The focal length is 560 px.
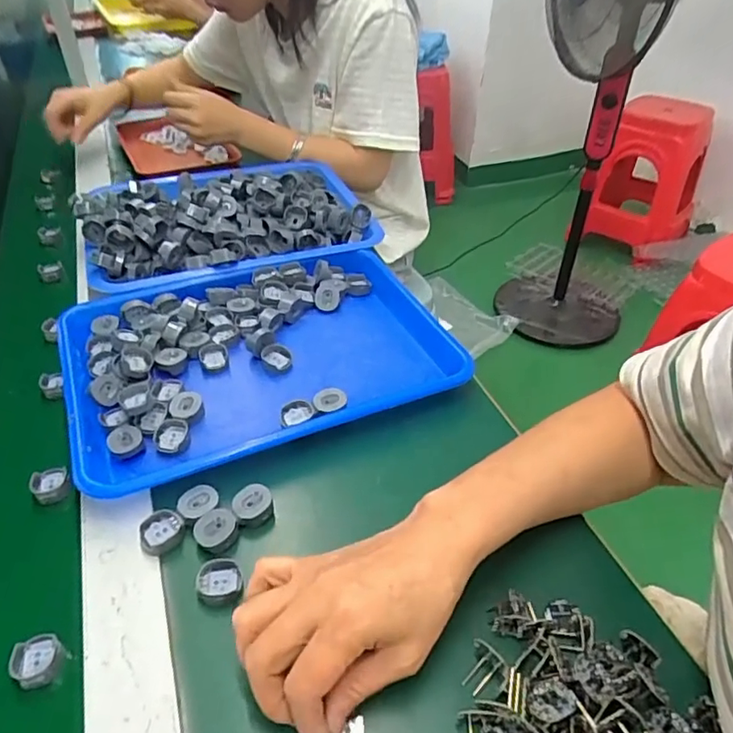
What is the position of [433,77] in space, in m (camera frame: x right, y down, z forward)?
(0.234, -1.004, 1.957)

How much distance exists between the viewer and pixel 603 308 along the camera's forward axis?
1.759 m

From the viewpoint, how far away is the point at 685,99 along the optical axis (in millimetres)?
1838

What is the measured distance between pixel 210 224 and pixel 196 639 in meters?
0.434

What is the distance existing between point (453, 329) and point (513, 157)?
113.0 cm

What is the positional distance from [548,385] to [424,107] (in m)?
1.071

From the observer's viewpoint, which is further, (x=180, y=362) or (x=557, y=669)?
(x=180, y=362)

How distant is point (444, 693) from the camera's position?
33.1cm

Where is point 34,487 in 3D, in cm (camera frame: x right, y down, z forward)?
(-25.2, 9.2, 42.7)

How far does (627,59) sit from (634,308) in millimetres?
766

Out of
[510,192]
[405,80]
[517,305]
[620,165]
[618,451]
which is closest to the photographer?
[618,451]

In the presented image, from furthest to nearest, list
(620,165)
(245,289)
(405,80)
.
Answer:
(620,165)
(405,80)
(245,289)

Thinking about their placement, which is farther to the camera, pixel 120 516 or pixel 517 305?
pixel 517 305

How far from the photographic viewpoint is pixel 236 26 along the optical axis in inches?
33.32

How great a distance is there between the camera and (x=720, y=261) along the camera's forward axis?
3.962 feet

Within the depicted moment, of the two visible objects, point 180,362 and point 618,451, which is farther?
point 180,362

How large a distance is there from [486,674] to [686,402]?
0.203m

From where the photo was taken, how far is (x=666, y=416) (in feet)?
1.199

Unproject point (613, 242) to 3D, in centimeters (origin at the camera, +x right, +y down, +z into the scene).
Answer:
(89.2, -45.0, 203.4)

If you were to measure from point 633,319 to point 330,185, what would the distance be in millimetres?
1288

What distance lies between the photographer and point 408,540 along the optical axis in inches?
12.82

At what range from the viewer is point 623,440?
38.0 cm

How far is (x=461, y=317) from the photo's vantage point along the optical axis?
1745 millimetres
